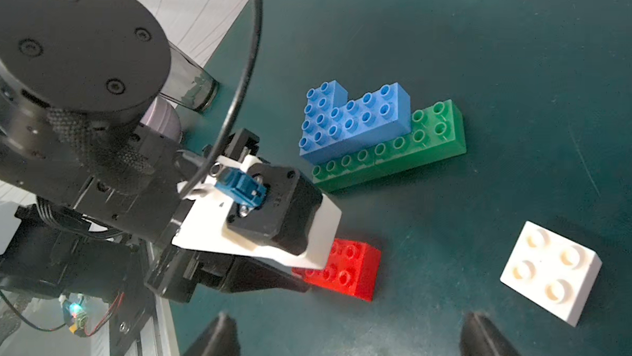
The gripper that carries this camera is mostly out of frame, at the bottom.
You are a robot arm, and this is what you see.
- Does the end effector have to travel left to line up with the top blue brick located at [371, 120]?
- nope
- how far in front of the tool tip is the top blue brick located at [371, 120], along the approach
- roughly 17.9 centimeters
